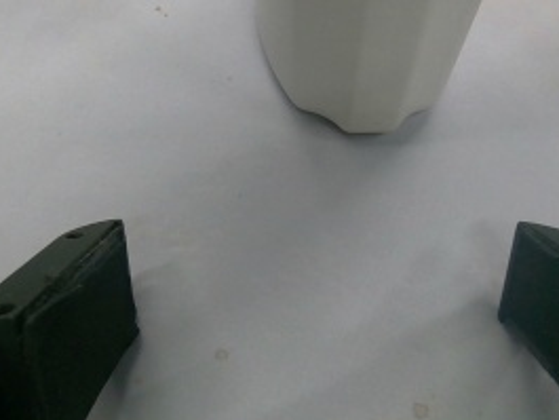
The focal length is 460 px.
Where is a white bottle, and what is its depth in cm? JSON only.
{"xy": [361, 53], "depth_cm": 10.1}
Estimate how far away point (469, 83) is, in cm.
13.5
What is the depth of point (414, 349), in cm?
10.0
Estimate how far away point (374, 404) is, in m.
0.095
